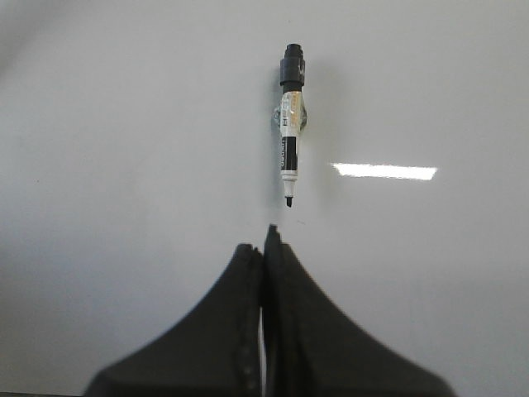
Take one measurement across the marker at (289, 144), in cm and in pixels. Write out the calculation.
Actual size ≈ 13.6 cm
Opposite edges: (288, 206), (293, 44)
Size in pixels = sqrt((293 - 288)^2 + (206 - 44)^2) = 162 px
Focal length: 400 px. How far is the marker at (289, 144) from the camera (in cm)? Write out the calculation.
Distance = focal length * actual size / size in pixels = 400 * 13.6 / 162 = 33.6 cm
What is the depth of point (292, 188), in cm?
33.5
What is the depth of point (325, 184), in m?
0.357
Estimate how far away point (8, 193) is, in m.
0.362
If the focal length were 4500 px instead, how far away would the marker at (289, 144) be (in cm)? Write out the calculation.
Distance = focal length * actual size / size in pixels = 4500 * 13.6 / 162 = 377.8 cm
